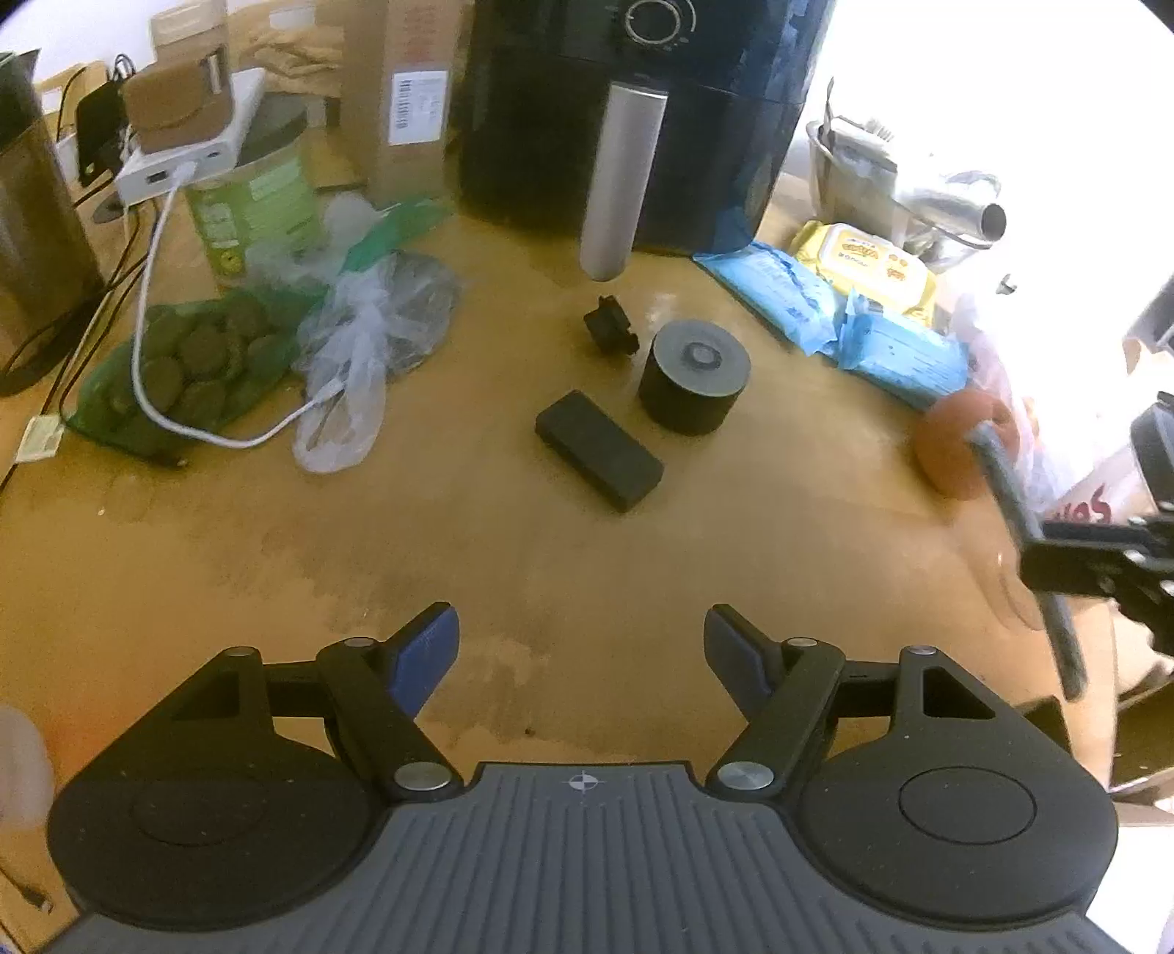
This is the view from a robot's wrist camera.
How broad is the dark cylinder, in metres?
0.055
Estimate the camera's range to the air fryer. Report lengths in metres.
0.243
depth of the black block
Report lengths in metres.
0.274
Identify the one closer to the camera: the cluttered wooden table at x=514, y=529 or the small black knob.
cluttered wooden table
